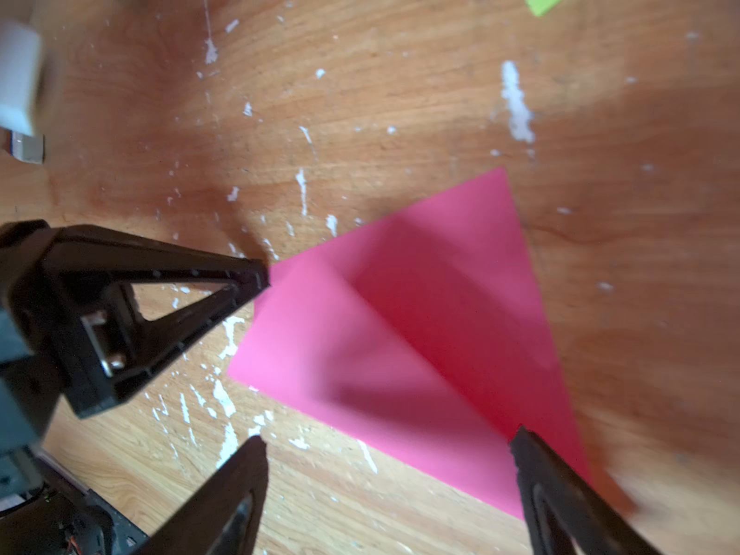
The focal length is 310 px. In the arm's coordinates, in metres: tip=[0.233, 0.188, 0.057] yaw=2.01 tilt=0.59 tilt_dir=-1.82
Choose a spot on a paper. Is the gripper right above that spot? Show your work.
Paper: pixel (399, 340)
Spot straight below the gripper: (442, 390)
Offset right in the picture ≈ -0.020 m
Offset up in the picture ≈ 0.018 m
Picture right, in the arm's axes = (cos(yaw), sin(yaw)) = (cos(2.01), sin(2.01)) = (-0.425, 0.905)
Picture up, in the arm's axes = (-sin(yaw), cos(yaw)) = (-0.905, -0.425)
Move = offset right × picture right + offset up × picture up = -0.020 × (-0.425, 0.905) + 0.018 × (-0.905, -0.425) = (-0.008, -0.026) m
Target = tip + move = (0.233, 0.188) + (-0.008, -0.026) = (0.225, 0.162) m
Length of the move = √((-0.008)² + (-0.026)²) = 0.027 m
Lined up (within 0.02 m)? 0.027 ≥ 0.02, so no
